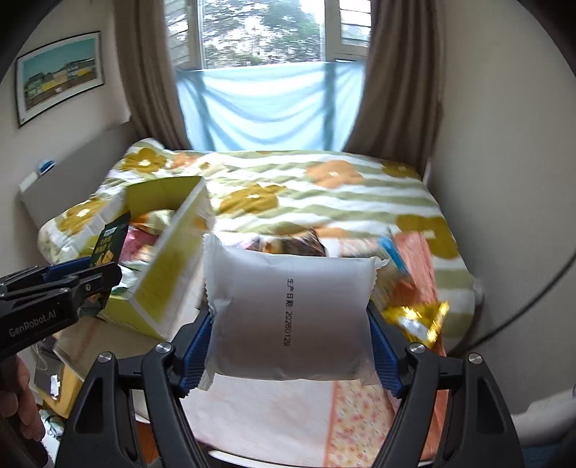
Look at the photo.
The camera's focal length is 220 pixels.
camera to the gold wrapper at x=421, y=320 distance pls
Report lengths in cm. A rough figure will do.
21 centimetres.
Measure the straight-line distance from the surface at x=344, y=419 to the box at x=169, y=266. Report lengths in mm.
306 millimetres.
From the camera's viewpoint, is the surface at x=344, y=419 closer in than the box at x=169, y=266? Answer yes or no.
Yes.
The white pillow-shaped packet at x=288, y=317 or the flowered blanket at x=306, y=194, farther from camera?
The flowered blanket.
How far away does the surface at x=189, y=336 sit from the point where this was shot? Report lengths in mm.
77 millimetres.
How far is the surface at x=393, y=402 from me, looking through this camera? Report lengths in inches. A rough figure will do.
8 inches.
